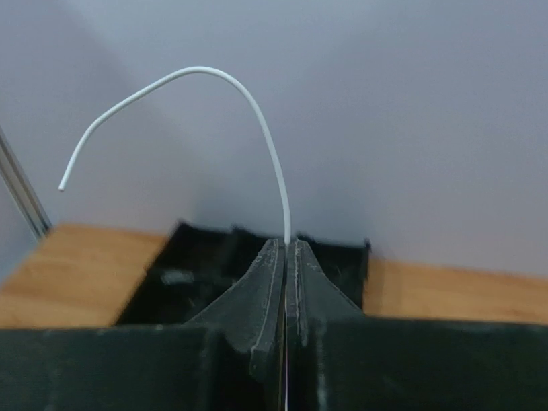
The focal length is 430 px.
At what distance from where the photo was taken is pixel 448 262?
765 mm

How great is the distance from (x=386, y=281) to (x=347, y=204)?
158 millimetres

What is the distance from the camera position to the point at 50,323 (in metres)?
0.819

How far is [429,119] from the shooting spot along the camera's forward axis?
624 mm

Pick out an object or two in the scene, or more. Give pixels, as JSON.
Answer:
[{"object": "white cable", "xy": [274, 159]}]

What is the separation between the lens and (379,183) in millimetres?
711

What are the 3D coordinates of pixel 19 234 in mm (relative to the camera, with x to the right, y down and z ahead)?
(-549, 62, 943)

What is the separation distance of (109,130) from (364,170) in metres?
0.469

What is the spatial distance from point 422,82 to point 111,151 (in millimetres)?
575

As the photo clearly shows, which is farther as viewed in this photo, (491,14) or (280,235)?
(280,235)

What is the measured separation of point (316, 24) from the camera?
1.944ft

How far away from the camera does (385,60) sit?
59.4 cm

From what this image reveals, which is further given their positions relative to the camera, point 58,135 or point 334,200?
point 58,135

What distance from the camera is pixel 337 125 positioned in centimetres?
67.1

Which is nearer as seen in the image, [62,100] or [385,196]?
[385,196]

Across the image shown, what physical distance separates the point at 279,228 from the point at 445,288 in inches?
12.49

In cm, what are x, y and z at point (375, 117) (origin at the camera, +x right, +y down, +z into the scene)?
(15.3, -13.2, 64.4)

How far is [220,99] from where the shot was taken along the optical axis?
27.66 inches
